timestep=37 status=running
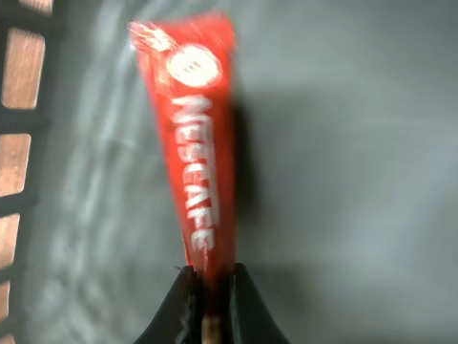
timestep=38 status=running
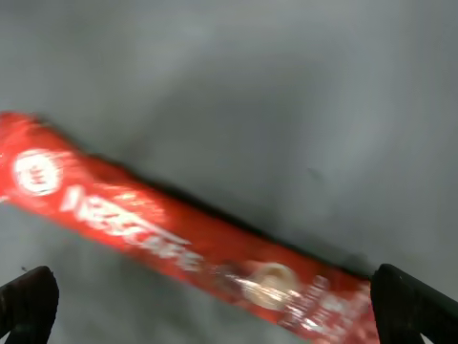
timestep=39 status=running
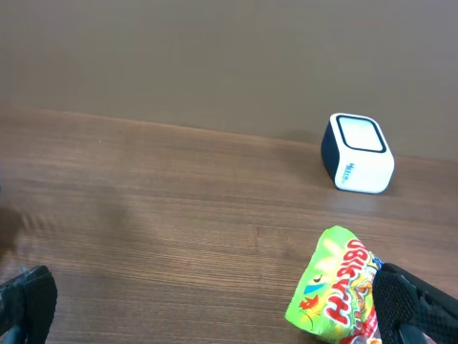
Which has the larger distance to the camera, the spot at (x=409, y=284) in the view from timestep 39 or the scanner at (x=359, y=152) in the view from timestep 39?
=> The farther one is the scanner at (x=359, y=152) in the view from timestep 39.
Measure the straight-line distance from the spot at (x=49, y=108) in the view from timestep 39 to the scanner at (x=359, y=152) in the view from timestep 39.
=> 57.8 centimeters or so.
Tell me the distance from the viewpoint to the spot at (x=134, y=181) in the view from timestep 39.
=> It's 43.7 centimeters away.
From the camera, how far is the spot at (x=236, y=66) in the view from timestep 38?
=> Looks like 9.5 centimeters.
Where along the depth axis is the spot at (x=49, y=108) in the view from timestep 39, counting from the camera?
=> I'd estimate 60.3 centimeters.
